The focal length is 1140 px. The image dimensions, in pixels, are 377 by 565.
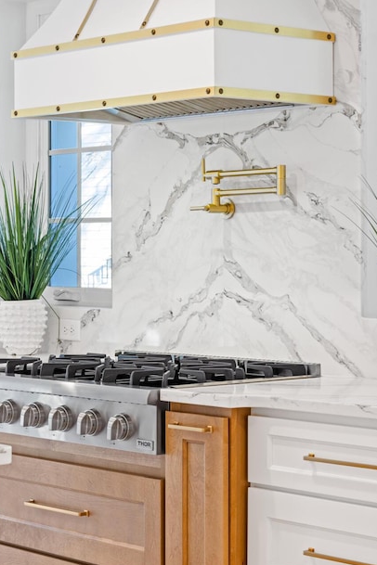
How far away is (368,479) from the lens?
106 inches

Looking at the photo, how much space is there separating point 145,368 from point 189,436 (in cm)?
36

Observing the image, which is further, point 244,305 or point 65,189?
point 65,189

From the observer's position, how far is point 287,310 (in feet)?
11.9

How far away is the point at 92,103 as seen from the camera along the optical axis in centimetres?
356

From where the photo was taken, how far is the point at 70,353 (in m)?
4.30

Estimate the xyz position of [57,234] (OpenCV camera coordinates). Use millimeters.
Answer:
(-491, -180, 4245)

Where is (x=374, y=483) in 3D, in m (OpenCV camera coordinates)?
(0.43, 0.47, 2.68)

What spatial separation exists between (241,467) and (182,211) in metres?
1.24

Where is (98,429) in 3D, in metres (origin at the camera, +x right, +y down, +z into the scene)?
(-0.25, 0.40, 3.14)

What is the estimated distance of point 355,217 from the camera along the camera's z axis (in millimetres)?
3458

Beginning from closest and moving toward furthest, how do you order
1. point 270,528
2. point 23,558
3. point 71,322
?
point 270,528 → point 23,558 → point 71,322

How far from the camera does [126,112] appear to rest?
3875 millimetres

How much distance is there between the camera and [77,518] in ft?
10.7

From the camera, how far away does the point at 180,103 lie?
11.7 feet

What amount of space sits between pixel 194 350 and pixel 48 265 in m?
0.71

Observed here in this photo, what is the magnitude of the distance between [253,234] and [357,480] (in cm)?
120

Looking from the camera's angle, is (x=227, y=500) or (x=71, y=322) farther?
(x=71, y=322)

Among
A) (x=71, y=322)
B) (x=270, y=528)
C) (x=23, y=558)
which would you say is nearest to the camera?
(x=270, y=528)

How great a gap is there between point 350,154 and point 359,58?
290 mm

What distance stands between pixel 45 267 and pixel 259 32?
4.42 feet

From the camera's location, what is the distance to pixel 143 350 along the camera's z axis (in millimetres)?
4021

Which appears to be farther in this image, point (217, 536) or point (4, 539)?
point (4, 539)
